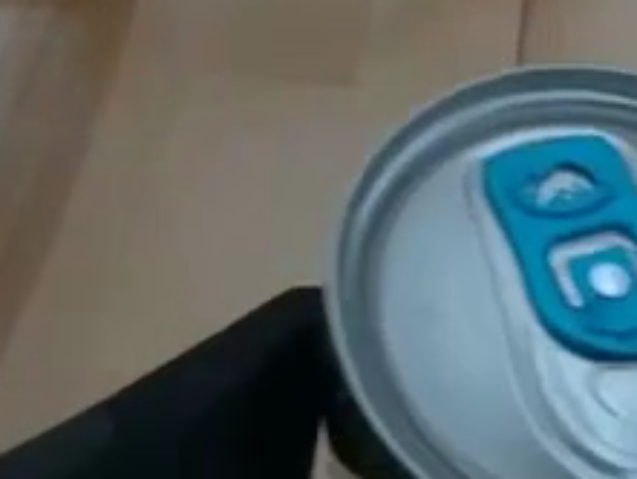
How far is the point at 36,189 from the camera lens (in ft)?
0.846

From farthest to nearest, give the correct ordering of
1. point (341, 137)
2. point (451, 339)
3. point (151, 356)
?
point (341, 137) → point (151, 356) → point (451, 339)

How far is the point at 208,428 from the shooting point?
0.242ft

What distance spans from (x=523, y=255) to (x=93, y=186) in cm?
18.8

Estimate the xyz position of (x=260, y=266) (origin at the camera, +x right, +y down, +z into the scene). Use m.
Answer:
(-0.013, 0.007, 0.241)

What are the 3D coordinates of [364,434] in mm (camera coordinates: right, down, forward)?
(4, 17, 84)

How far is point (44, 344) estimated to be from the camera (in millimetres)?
234

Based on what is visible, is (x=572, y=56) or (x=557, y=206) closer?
(x=557, y=206)

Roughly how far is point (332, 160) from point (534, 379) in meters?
0.179

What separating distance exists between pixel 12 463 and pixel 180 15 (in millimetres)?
235

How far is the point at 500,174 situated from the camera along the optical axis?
3.54 inches

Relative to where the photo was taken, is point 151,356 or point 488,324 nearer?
point 488,324

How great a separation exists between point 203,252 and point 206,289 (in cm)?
1.1

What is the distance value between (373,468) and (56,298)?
6.59 inches

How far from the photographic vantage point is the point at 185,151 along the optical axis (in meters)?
0.262

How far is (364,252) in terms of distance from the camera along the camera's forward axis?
8.9 cm

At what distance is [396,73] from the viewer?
272mm

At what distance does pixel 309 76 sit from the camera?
27.3cm

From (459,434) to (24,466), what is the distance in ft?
0.110

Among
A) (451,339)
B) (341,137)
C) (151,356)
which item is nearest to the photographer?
(451,339)

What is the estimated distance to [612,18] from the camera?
0.279m

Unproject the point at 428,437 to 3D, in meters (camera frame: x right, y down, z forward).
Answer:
(0.010, 0.017, 0.081)
